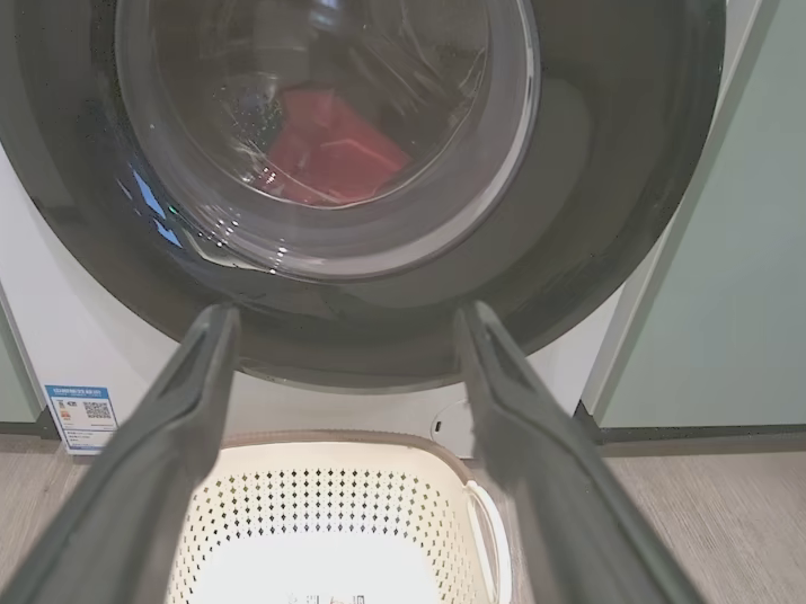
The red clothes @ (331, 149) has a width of ten centimetres.
